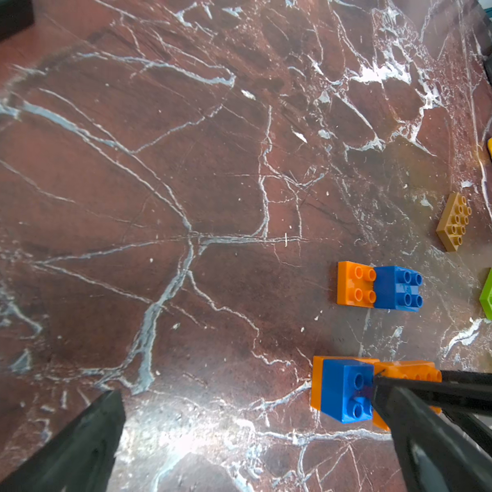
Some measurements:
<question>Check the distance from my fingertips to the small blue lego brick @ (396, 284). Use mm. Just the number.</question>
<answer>161</answer>
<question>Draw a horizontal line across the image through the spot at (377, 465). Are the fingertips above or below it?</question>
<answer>above</answer>
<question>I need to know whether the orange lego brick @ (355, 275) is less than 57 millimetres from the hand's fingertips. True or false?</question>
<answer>false</answer>
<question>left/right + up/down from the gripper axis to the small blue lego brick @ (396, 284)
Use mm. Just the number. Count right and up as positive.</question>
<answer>[110, -32]</answer>
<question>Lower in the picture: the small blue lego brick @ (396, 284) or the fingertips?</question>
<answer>the fingertips</answer>
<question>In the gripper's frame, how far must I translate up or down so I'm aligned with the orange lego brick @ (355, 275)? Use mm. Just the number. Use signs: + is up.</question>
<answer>-26</answer>
